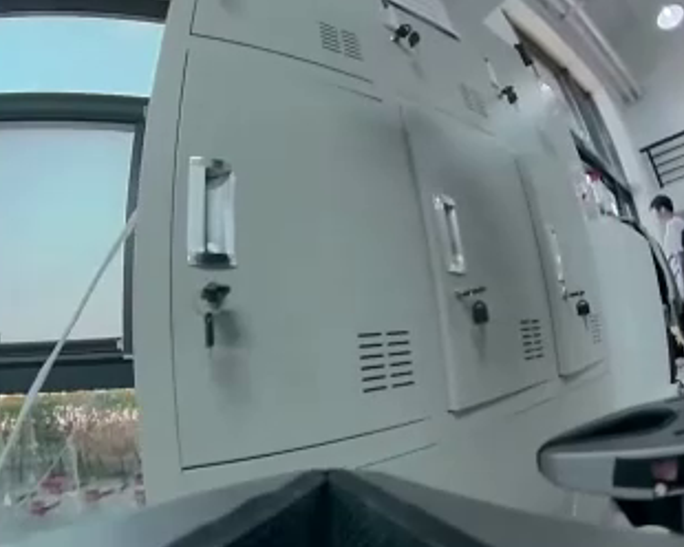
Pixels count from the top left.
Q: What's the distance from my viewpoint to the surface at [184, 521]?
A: 65 mm
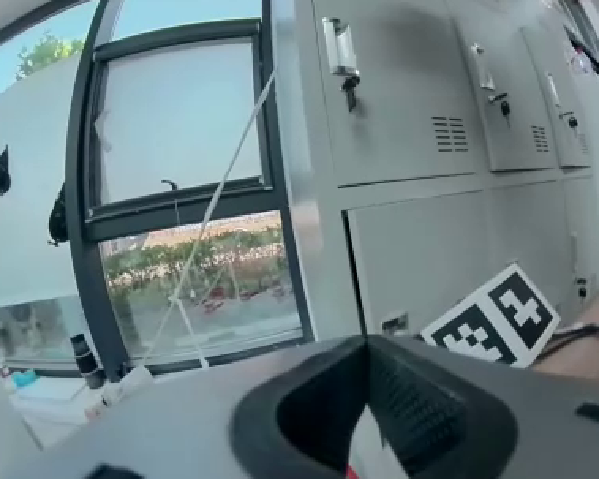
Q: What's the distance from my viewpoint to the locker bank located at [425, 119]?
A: 284 mm
